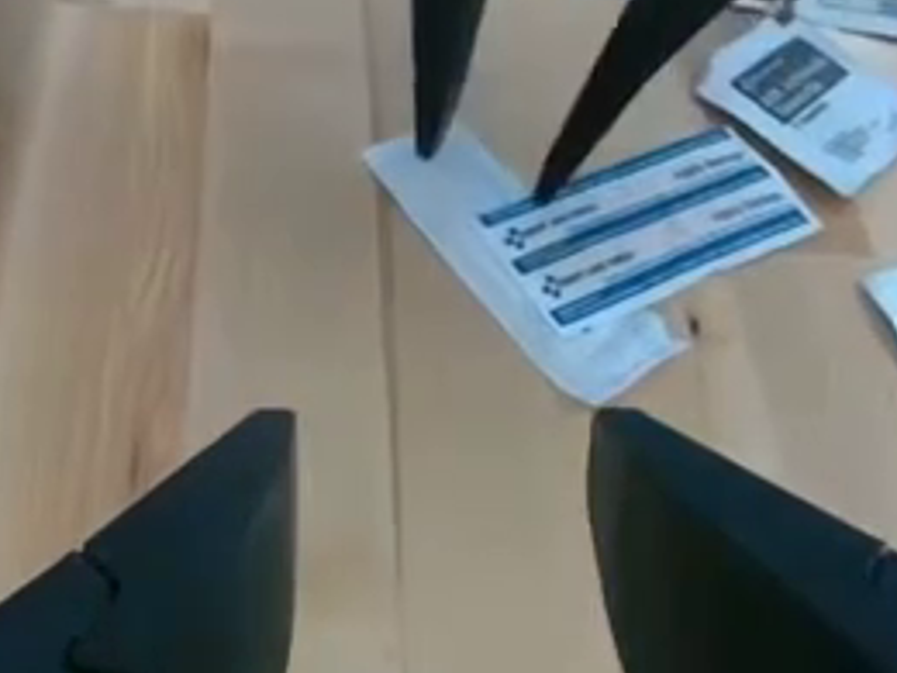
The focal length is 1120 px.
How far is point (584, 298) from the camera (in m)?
0.273
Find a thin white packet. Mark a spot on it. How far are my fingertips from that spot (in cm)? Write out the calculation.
Where the fingertips would meet: at (453, 468), depth ≈ 11.0 cm
Thin white packet: at (836, 119), depth ≈ 32.1 cm
Ahead = object depth - fingertip depth = 32.1 - 11.0 = 21.1 cm
Right of the fingertips ≈ 13.0 cm
Down from the fingertips ≈ -6.3 cm
Total distance = √(ahead² + right² + down²) = √(21.1² + 13.0² + (-6.3)²) = 25.6 cm
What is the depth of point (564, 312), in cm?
27.0
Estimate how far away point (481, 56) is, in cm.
31.9
